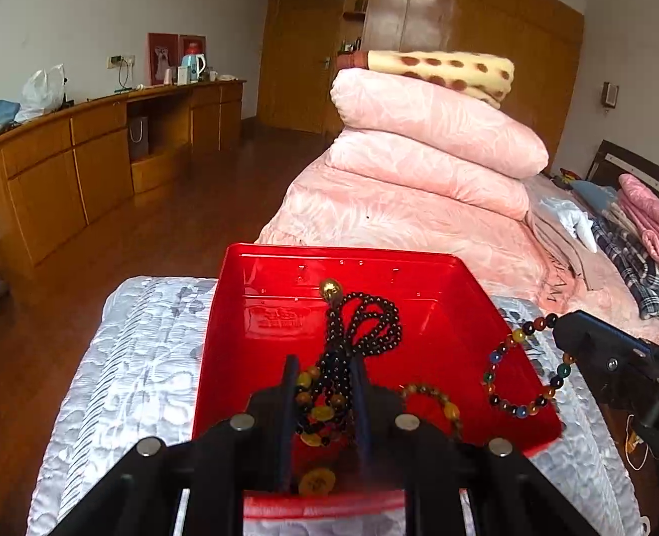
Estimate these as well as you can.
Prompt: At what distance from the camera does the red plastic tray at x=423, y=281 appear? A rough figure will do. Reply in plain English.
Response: About 14 in from the camera.

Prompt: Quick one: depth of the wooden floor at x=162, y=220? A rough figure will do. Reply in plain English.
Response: Around 55 in.

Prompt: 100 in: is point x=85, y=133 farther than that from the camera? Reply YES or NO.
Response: NO.

